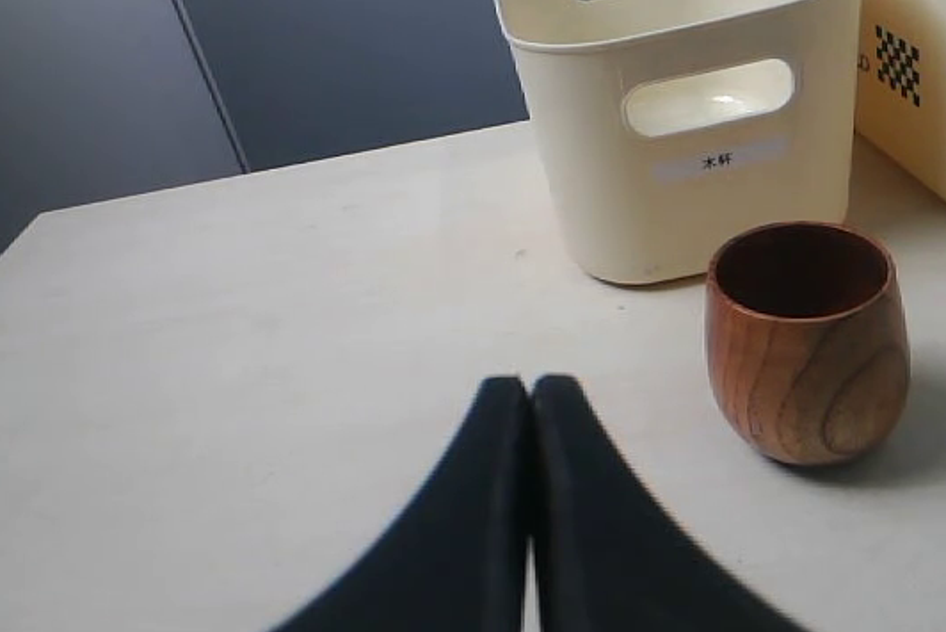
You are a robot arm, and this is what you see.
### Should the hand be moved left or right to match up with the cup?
Right

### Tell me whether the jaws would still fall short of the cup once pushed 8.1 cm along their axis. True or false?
True

